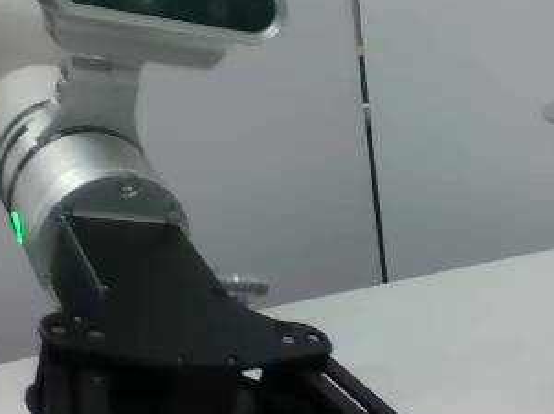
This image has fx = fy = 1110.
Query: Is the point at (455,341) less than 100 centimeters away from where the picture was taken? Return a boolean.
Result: True
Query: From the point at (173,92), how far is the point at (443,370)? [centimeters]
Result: 34.7
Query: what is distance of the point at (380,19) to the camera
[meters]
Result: 0.900
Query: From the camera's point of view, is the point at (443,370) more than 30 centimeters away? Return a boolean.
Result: True
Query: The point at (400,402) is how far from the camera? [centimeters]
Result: 64.3
